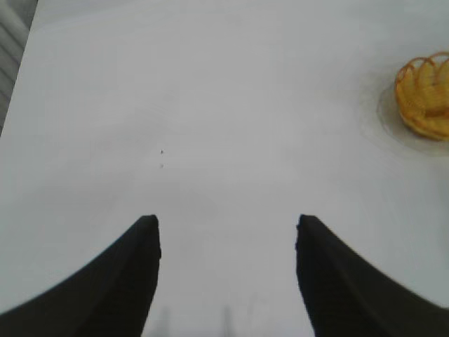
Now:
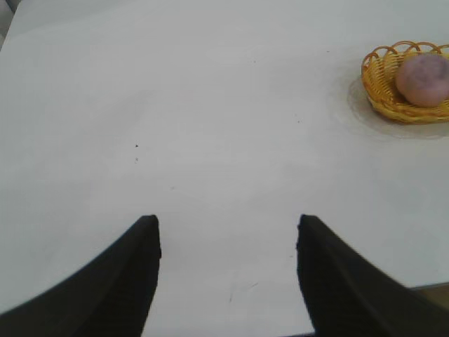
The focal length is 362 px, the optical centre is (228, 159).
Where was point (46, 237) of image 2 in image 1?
[76, 239]
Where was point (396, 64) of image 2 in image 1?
[432, 76]
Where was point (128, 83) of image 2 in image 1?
[154, 81]
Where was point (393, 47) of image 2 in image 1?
[430, 58]
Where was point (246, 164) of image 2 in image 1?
[269, 175]
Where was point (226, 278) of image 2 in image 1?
[245, 291]
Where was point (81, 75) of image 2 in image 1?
[108, 70]
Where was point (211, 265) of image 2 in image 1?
[231, 278]
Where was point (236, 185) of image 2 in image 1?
[258, 197]
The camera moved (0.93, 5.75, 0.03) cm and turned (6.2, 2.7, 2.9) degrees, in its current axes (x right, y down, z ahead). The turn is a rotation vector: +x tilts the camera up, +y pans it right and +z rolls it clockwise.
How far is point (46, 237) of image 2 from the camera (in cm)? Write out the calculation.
Match in image 1: (76, 239)
Lens distortion: small
Without the rotation = (76, 239) rotated by (-6.2, -2.7, -2.9) degrees = (56, 292)
Disparity in y = 292 - 237 = 55 px
Pixels from centre = 292 - 159 = 133 px
Depth = (focal length × move down - pixels from centre × move ahead) / disparity = (362 × 5.75 - 133 × 0.03) / 55 = (2081.5 - 3.99) / 55 = 2077.51 / 55 = 37.8 cm
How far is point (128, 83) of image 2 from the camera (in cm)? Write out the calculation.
Match in image 1: (154, 81)
Lens distortion: small
Without the rotation = (154, 81) rotated by (-6.2, -2.7, -2.9) degrees = (135, 125)
Disparity in y = 125 - 83 = 42 px
Pixels from centre = 125 - 159 = -34 px
Depth = (focal length × move down - pixels from centre × move ahead) / disparity = (362 × 5.75 - (-34) × 0.03) / 42 = (2081.5 - (-1.02)) / 42 = 2082.52 / 42 = 49.6 cm
